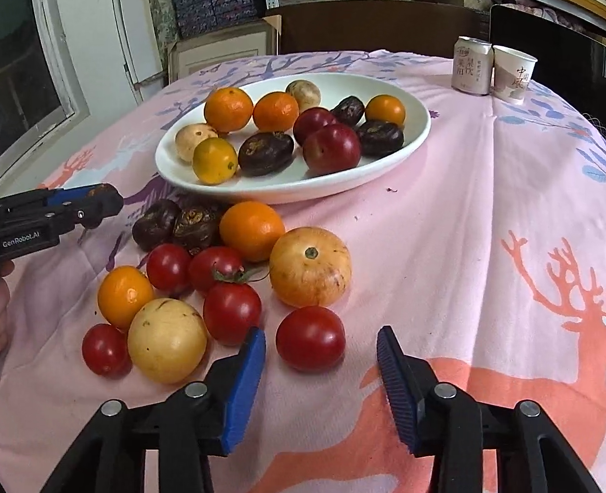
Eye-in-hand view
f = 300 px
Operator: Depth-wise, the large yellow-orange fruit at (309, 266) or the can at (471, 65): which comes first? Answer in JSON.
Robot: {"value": "large yellow-orange fruit"}
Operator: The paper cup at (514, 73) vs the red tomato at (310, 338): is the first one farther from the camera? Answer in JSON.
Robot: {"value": true}
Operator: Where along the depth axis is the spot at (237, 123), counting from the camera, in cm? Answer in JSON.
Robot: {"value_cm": 25.6}
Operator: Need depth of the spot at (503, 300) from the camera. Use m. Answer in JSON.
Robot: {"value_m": 0.133}
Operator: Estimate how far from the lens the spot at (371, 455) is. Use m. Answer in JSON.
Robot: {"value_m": 0.094}
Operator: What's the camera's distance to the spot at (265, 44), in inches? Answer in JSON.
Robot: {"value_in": 42.6}
